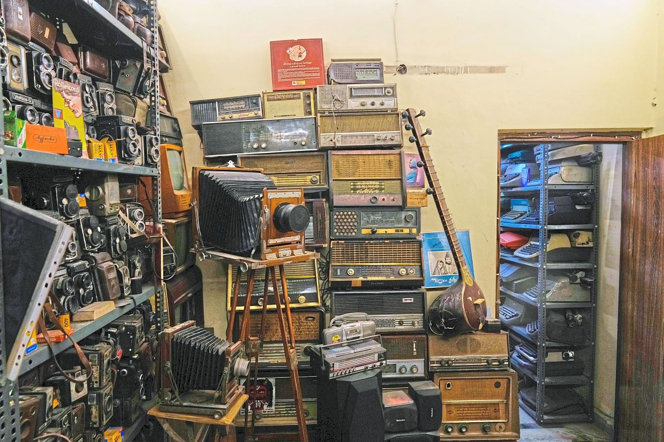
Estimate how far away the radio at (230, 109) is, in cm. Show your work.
Edges: (191, 115), (262, 108)
Real size ≈ 40.7 cm
Size in pixels = √((262 - 191)² + (115 - 108)²) = 71 px
Focal length ≈ 440 px
Depth = focal length × real size / size in pixels = 440 × 40.7 / 71 = 252.2 cm
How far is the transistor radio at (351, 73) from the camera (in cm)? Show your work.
Edges: (327, 71), (384, 71)
Real size ≈ 31.7 cm
Size in pixels = 384 - 327 = 57 px
Depth = focal length × real size / size in pixels = 440 × 31.7 / 57 = 244.7 cm
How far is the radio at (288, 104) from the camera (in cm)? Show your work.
Edges: (262, 105), (314, 103)
Real size ≈ 28.1 cm
Size in pixels = √((314 - 262)² + (105 - 103)²) = 52 px
Depth = focal length × real size / size in pixels = 440 × 28.1 / 52 = 237.8 cm
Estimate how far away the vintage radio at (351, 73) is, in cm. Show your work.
Edges: (327, 71), (384, 71)
Real size ≈ 31.7 cm
Size in pixels = 384 - 327 = 57 px
Depth = focal length × real size / size in pixels = 440 × 31.7 / 57 = 244.7 cm
